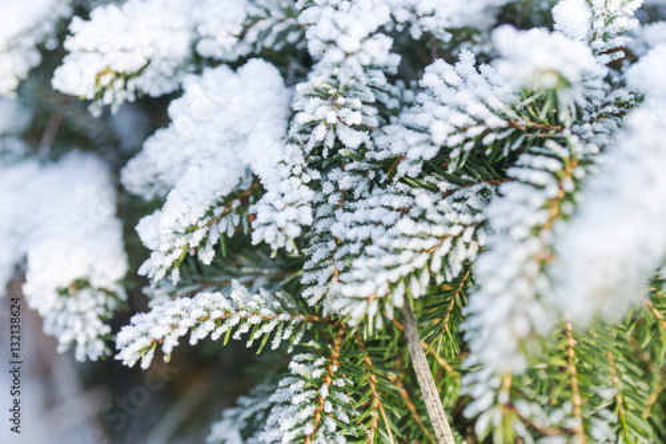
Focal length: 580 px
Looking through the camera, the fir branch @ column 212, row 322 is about 26 centimeters away.
